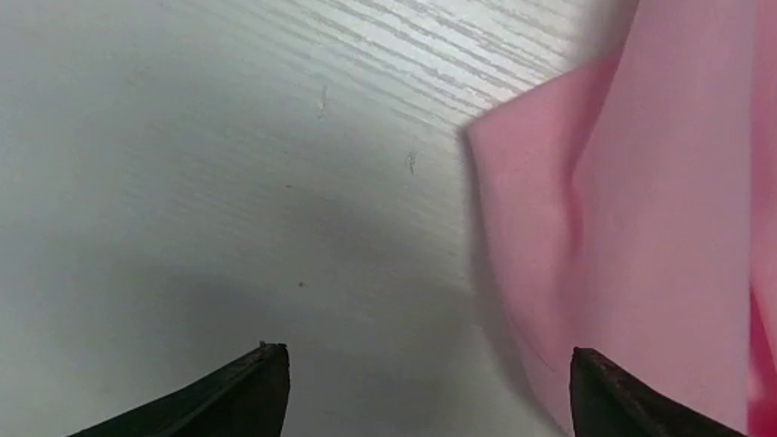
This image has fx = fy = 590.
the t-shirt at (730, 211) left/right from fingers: 8.2 centimetres right
